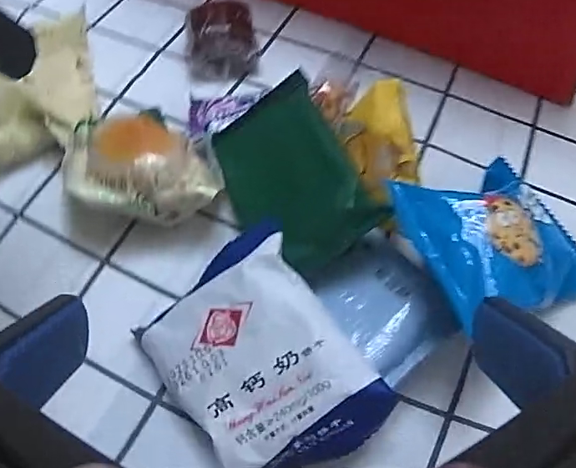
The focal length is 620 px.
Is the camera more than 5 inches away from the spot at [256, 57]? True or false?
True
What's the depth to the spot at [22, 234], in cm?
24.6 centimeters
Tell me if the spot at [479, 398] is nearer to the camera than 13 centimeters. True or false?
False
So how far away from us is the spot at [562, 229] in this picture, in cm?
23.2 centimeters
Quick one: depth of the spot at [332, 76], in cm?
30.3 centimeters
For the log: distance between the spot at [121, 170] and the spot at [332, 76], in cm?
12.7 centimeters
